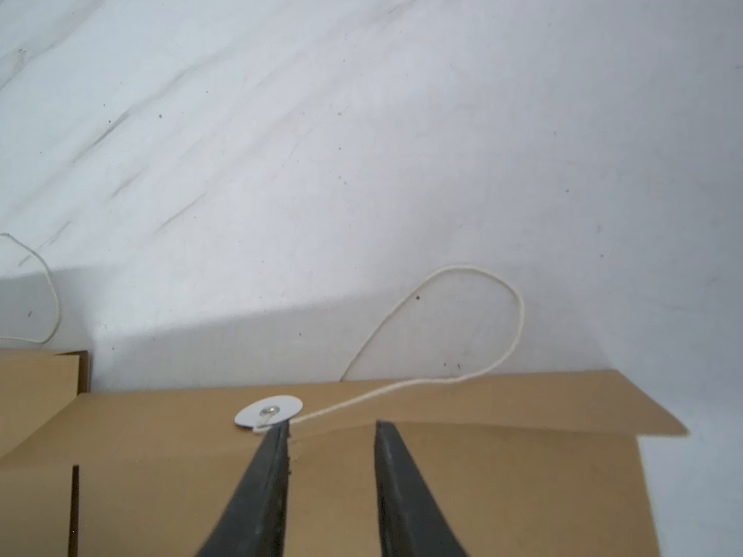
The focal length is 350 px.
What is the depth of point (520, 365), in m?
0.13
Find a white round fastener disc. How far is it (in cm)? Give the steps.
Location: (275, 409)
Edge pixels: (235, 421), (301, 402)
Apparent size = √((301 − 235)² + (421 − 402)²) = 69 px
Physical size ≈ 2.7 cm
Distance from the camera = focal length × physical size / apparent size = 350 × 2.7 / 69 = 13.7 cm
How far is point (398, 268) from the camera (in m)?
0.15
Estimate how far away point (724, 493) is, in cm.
11.2
